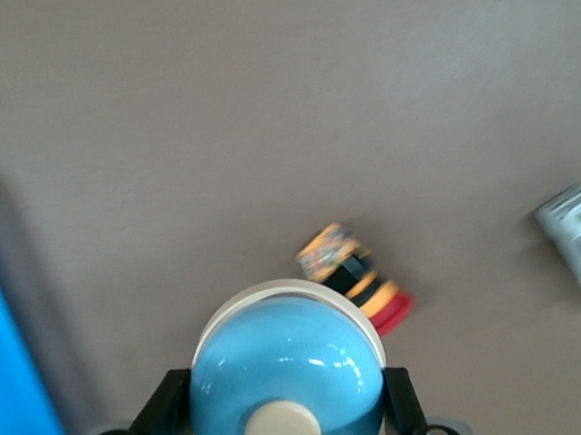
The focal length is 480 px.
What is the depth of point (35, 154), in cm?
33.9
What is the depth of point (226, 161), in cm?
33.2
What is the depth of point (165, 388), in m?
0.141
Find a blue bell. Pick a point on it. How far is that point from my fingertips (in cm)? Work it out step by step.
Where the fingertips would meet: pixel (286, 388), depth ≈ 16.4 cm
Blue bell: pixel (291, 379), depth ≈ 12.6 cm
Ahead = object depth - fingertip depth = 12.6 - 16.4 = -3.8 cm
Right of the fingertips ≈ 0.4 cm
Down from the fingertips ≈ -1.6 cm
Straight-line distance = sqrt(ahead^2 + right^2 + down^2) = sqrt((-3.8)^2 + 0.4^2 + (-1.6)^2) = 4.1 cm
